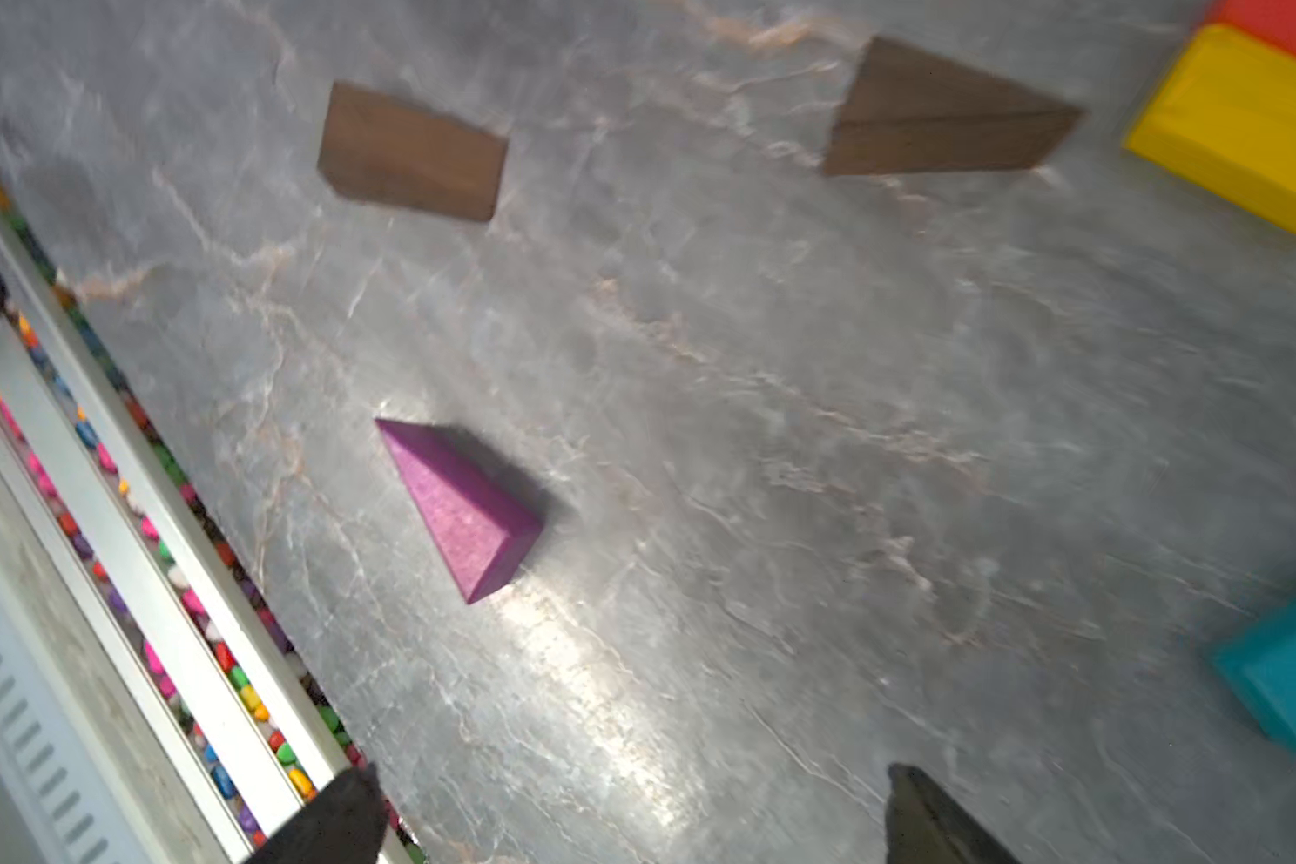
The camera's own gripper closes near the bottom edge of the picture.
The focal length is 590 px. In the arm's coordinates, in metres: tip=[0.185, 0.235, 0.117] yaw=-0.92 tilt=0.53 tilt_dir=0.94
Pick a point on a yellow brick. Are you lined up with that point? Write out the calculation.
Yellow brick: at (1294, 142)
Where the gripper would land: (672, 652)
Offset right in the picture ≈ 0.167 m
Offset up in the picture ≈ 0.137 m
Picture right, in the arm's axes = (cos(yaw), sin(yaw)) = (cos(-0.92), sin(-0.92)) = (0.606, -0.796)
Picture up, in the arm's axes = (-sin(yaw), cos(yaw)) = (0.796, 0.606)
Move = offset right × picture right + offset up × picture up = 0.167 × (0.606, -0.796) + 0.137 × (0.796, 0.606) = (0.210, -0.050) m
New position = tip + move = (0.185, 0.235) + (0.210, -0.050) = (0.395, 0.185) m
Length of the move = √(0.210² + (-0.050)²) = 0.216 m
Lined up (within 0.02 m)? 0.216 ≥ 0.02, so no
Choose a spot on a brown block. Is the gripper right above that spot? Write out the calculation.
Brown block: at (401, 156)
Where the gripper would land: (672, 652)
Offset right in the picture ≈ -0.092 m
Offset up in the picture ≈ 0.158 m
Picture right, in the arm's axes = (cos(yaw), sin(yaw)) = (cos(-0.92), sin(-0.92)) = (0.606, -0.796)
Picture up, in the arm's axes = (-sin(yaw), cos(yaw)) = (0.796, 0.606)
Move = offset right × picture right + offset up × picture up = -0.092 × (0.606, -0.796) + 0.158 × (0.796, 0.606) = (0.070, 0.169) m
New position = tip + move = (0.185, 0.235) + (0.070, 0.169) = (0.255, 0.404) m
Length of the move = √(0.070² + 0.169²) = 0.183 m
Lined up (within 0.02 m)? 0.183 ≥ 0.02, so no
